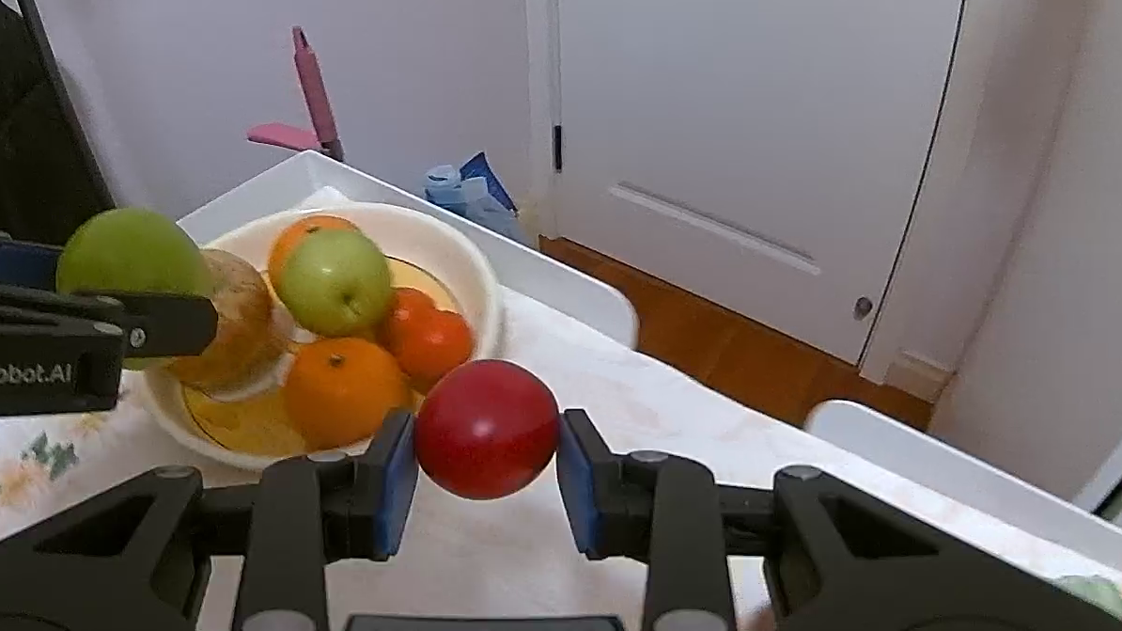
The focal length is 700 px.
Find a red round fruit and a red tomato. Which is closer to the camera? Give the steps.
Red round fruit: at (485, 430), depth ≈ 13.0 cm
Red tomato: at (433, 345), depth ≈ 32.8 cm
Depths: 13.0 < 32.8
Answer: red round fruit
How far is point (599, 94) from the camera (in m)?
1.40
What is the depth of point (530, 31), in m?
1.40
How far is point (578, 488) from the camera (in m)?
0.11
